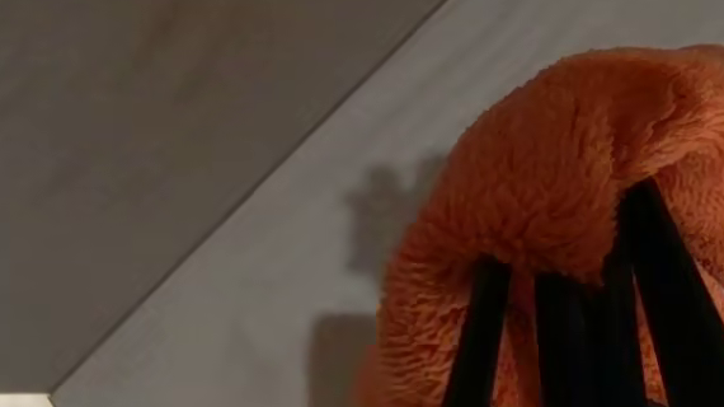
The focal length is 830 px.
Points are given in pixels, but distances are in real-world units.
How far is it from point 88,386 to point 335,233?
0.101m

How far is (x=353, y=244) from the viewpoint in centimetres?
27.5

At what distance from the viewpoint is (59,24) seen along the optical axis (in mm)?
195

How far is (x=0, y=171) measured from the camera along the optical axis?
21.7 centimetres

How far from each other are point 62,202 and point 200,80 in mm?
49

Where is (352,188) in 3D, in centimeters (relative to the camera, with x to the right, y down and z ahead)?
(-0.2, -0.5, 28.0)

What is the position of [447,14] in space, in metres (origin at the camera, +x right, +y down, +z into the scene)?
(0.030, -0.065, 0.282)

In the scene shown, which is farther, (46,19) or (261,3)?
(261,3)

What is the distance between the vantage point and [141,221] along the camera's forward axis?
26.8cm

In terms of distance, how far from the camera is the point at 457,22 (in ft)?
0.917

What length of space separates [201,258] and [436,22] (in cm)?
11.4

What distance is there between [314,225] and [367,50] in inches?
2.41

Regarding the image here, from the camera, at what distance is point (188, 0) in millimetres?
214

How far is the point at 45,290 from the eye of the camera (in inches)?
10.32

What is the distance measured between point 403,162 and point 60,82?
0.109 m

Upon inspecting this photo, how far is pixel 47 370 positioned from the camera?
0.294 meters

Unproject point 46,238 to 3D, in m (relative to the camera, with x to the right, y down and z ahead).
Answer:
(-0.086, 0.010, 0.246)

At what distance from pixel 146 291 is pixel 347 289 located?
0.237 feet

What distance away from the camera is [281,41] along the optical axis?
247 millimetres

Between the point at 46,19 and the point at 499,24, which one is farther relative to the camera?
the point at 499,24
